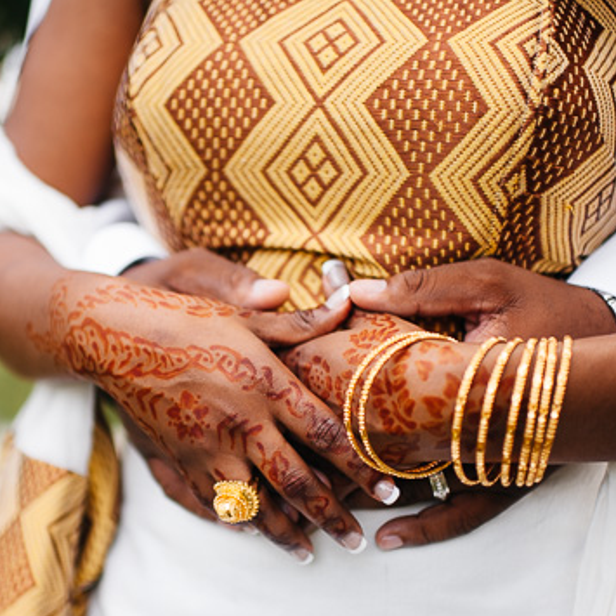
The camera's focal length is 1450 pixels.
What's the range from the camera to the stack of gold bangles at (537, 417), in metres?
Answer: 0.749 metres.
What's the range from the camera to the gold bangle at (462, 410), in metres?
Answer: 0.748 metres.
What's the range from the camera to point (523, 535), in metres?
Answer: 0.841 metres.
What's the range from the camera to point (124, 330), in metres?
Answer: 0.812 metres.
What's the range from the camera to point (151, 401), in metres?
Answer: 0.808 metres.
What's the range from the camera to point (247, 226), in metres?
Answer: 0.871 metres.
Could you tell me how far apart the stack of gold bangles at (537, 417) and the gold bangle at (462, 410) really are, in metres?
Answer: 0.039 metres.
how far is it point (247, 226) to point (124, 330)
Give it in metres.
Answer: 0.112 metres.
